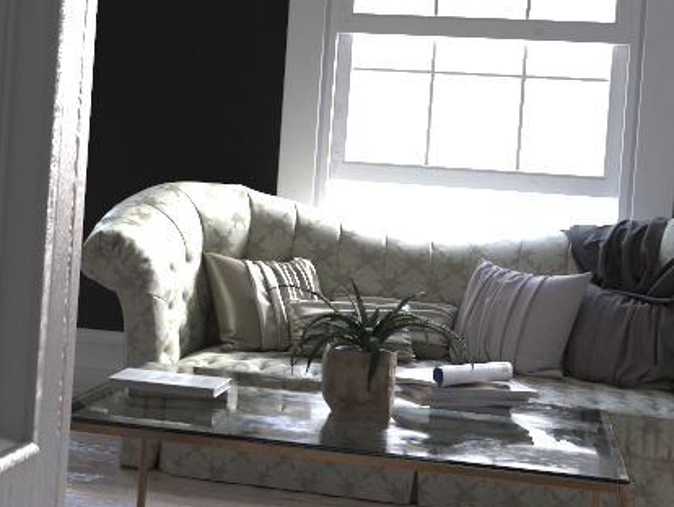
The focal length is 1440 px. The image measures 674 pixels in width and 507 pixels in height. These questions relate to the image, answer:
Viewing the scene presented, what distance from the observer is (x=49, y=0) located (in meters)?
0.89

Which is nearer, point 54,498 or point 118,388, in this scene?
point 54,498

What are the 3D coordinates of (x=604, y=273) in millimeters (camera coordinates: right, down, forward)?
(1110, 78, 6250)

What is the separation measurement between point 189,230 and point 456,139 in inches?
62.6

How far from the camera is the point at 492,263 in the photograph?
648 centimetres

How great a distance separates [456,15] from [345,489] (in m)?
2.56

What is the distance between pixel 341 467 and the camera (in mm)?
5567

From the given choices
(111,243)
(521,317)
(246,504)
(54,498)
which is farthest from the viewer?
(521,317)

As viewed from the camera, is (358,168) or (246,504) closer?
(246,504)

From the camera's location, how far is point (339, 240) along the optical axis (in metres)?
6.56

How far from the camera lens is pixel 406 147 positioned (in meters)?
7.13

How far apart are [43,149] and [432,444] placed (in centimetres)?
289

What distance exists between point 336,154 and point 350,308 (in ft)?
4.05

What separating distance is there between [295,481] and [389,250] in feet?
4.52

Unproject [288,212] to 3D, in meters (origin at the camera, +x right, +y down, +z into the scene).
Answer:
(-0.22, -0.19, 6.59)

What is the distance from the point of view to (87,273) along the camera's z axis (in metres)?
5.69

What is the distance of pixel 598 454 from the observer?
12.4 feet

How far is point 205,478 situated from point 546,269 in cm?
180

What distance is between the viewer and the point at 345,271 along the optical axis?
21.3 feet

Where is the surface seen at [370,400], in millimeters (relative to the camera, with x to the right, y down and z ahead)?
(85, 387, 3884)

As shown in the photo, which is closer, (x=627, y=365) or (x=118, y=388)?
(x=118, y=388)

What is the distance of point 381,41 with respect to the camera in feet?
23.3

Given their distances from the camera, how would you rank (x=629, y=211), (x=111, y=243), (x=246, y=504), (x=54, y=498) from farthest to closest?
(x=629, y=211) → (x=111, y=243) → (x=246, y=504) → (x=54, y=498)
